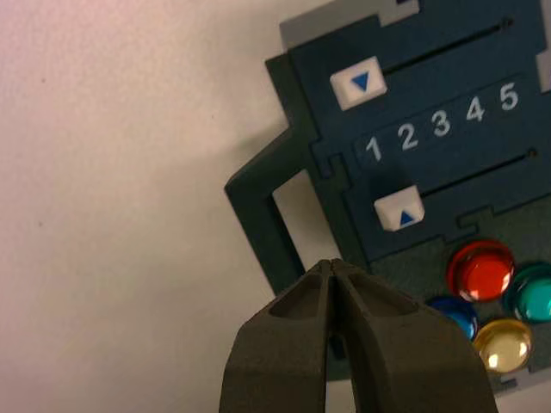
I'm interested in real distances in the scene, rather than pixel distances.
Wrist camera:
Distance, point x=10, y=225 to point x=189, y=95? approx. 6.1 inches
Point x=76, y=34 vs point x=10, y=225: is the first one farther from the camera? Return a boolean. false
Work out how much farther point x=201, y=348 lies from the camera than point x=358, y=242 does. approx. 4.9 inches
what is distance of point x=14, y=166 to the camera approx. 10.1 inches
point x=29, y=209 further than 6.2 inches from cam
Return a boolean. true
What's the depth to point x=189, y=95? approx. 9.4 inches
I'm wondering how far point x=14, y=166 is from point x=29, y=209. approx. 1.2 inches
